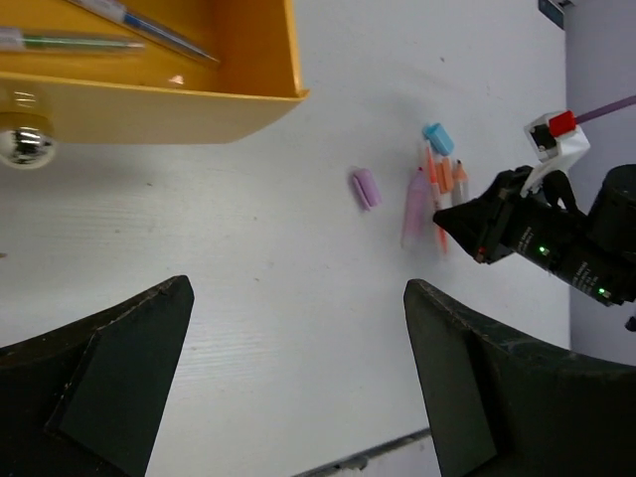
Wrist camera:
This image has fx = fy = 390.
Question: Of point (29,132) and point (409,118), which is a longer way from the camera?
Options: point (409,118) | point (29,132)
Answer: point (409,118)

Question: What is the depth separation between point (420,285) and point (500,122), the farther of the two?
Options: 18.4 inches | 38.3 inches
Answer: 18.4 inches

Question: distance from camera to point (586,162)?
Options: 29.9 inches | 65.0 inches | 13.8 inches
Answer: 29.9 inches

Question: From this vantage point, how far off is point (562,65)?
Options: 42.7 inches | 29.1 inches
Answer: 29.1 inches

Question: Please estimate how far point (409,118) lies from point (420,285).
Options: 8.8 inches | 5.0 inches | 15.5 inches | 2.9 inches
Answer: 15.5 inches

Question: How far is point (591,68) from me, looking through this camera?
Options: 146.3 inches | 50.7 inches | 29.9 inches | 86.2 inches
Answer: 29.9 inches

